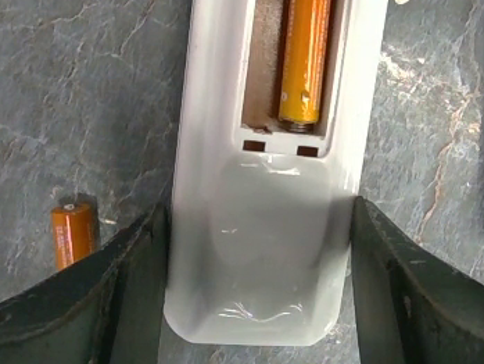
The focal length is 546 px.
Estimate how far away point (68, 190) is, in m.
0.15
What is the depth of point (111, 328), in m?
0.09
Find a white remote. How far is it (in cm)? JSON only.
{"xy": [218, 90], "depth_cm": 13.3}
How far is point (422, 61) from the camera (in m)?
0.16
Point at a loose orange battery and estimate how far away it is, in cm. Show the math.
Position in the image: (72, 234)
Edge pixels: (53, 238), (94, 233)
Size in pixels = sqrt((94 - 53)^2 + (238 - 233)^2) = 41 px
Actual size ≈ 1.1 cm
Distance = focal length * actual size / size in pixels = 546 * 1.1 / 41 = 14.6 cm
